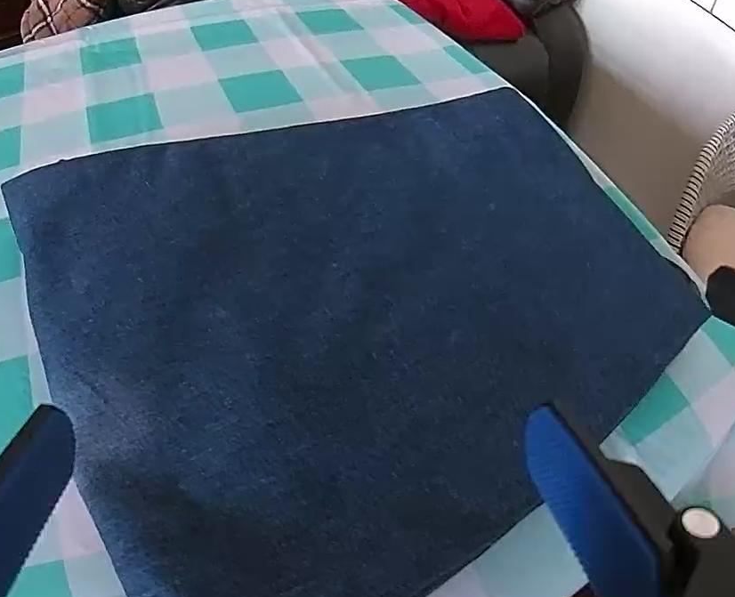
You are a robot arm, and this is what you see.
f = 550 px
I want to know how far the spot at (x=407, y=361) is from the camera. (Unit: cm) Answer in JSON.
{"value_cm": 25.3}
the spot at (x=162, y=535) further than 40 cm from cam
Answer in JSON.
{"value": false}
quick check: the spot at (x=701, y=429) or the spot at (x=506, y=61) closer to cam? Answer in JSON.
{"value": "spot at (x=701, y=429)"}
Estimate depth: the spot at (x=657, y=431). (Unit: cm) Answer in JSON.
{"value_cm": 28.3}
Determine whether the spot at (x=79, y=496) is located at a distance greater than 38 cm from the camera. Answer in JSON.
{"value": false}
Distance of the spot at (x=28, y=390) from the lens? (Unit: cm) Answer in JSON.
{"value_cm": 23.7}
What distance is there between the spot at (x=657, y=431) and the spot at (x=506, y=61)? (Unit: cm) Answer in JSON.
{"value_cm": 79.4}
